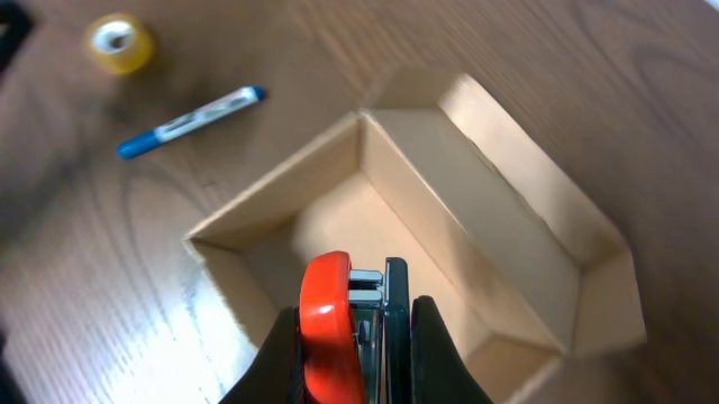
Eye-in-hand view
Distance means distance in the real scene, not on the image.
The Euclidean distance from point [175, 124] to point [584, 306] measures 0.372 m.
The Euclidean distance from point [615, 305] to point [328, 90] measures 0.292 m.
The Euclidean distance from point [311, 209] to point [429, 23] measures 0.231 m.
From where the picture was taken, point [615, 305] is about 0.235 m away.
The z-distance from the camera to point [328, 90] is 0.359 m.
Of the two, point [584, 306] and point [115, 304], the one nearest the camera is point [584, 306].
